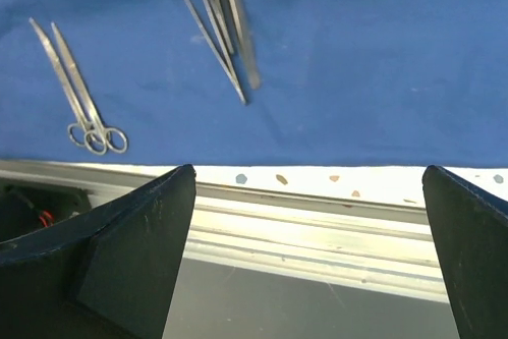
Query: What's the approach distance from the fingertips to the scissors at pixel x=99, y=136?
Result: Looks like 0.171 meters.
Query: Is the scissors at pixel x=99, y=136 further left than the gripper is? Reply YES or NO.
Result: YES.
